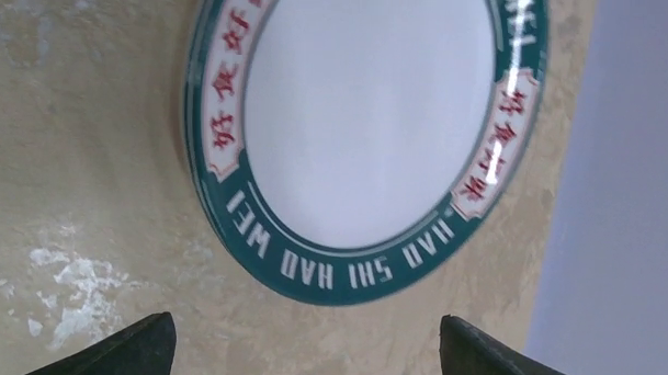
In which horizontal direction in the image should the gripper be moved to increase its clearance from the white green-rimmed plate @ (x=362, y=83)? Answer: Left.
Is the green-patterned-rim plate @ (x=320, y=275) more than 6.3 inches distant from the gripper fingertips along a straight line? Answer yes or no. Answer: No.
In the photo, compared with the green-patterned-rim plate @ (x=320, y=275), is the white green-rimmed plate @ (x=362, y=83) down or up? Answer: Up.
